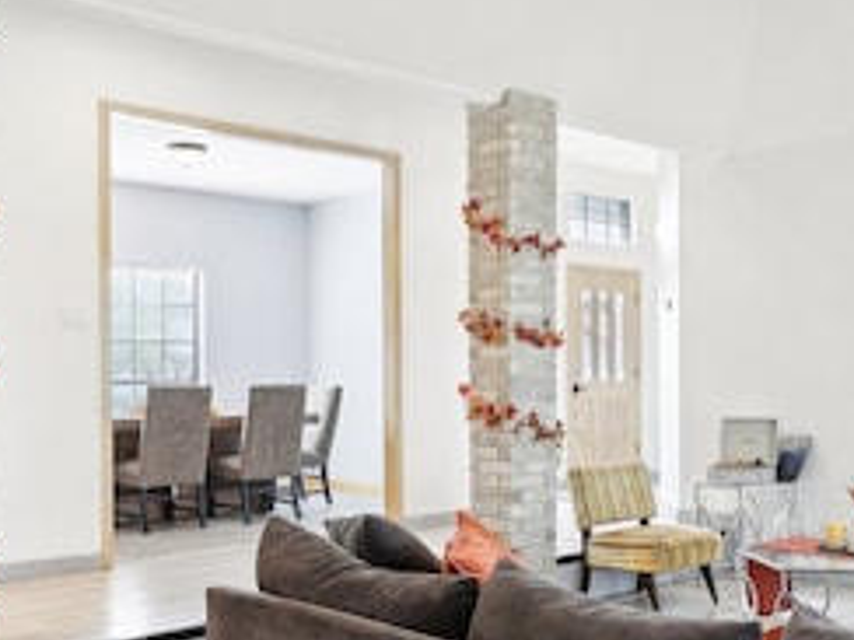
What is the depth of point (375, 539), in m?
3.125
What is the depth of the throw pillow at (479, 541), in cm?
319.7
